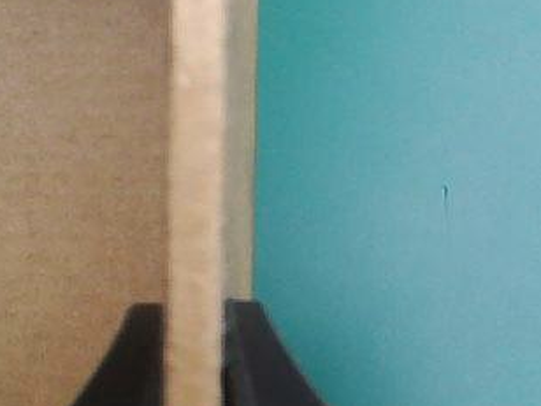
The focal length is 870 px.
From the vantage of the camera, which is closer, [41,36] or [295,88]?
[41,36]

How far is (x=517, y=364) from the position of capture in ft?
1.220

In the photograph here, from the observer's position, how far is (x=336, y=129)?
42.6 centimetres

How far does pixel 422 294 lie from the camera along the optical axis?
389mm

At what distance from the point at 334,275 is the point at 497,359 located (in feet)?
0.246

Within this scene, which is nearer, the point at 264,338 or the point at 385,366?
the point at 264,338

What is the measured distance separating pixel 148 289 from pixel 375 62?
279 mm

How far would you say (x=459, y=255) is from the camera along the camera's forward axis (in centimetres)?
39.3

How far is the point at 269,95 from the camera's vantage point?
1.443ft

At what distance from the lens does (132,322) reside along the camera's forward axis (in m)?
0.110

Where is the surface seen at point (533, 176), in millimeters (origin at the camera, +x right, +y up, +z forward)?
(116, 12, 400)

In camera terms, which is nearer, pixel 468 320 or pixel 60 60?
pixel 60 60

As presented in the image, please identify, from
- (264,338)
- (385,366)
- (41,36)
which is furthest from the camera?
(385,366)

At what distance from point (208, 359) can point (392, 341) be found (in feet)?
1.000

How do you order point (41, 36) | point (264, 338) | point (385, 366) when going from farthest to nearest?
point (385, 366), point (41, 36), point (264, 338)

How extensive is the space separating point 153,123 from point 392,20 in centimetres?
29.0

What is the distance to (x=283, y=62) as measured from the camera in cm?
44.6

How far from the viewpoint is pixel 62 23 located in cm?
17.8

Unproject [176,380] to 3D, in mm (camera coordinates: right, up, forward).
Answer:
(-9, -18, 87)

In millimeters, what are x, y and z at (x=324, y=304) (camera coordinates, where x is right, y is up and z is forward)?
(23, -45, 394)

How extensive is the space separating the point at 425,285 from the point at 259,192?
8.8 cm

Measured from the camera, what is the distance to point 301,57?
17.53 inches

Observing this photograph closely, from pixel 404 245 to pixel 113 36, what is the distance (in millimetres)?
245
